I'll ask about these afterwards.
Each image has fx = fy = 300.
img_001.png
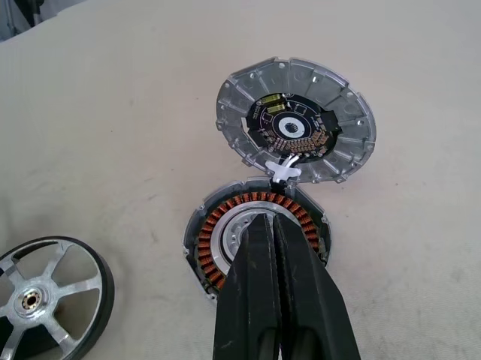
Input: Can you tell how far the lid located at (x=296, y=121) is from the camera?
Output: 17 cm
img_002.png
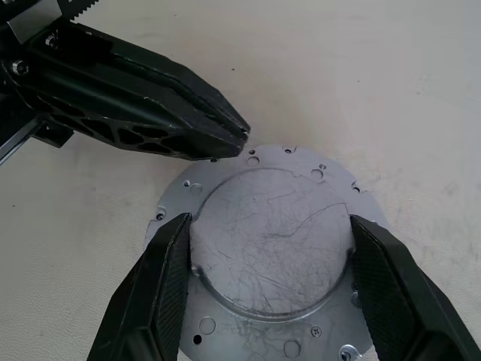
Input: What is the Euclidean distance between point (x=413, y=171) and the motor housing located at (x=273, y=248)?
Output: 12 cm
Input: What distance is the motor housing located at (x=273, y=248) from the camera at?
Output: 10 cm
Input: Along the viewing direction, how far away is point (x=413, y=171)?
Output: 17 cm
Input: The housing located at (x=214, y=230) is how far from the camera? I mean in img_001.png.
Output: 19 cm
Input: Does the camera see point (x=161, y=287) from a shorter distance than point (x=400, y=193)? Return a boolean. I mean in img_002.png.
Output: True
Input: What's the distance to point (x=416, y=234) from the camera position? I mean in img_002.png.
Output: 15 cm
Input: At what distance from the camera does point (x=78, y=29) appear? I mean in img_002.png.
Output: 9 cm
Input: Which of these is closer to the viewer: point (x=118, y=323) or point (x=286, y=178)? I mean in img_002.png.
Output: Point (x=118, y=323)
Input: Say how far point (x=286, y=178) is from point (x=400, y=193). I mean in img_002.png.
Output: 9 cm
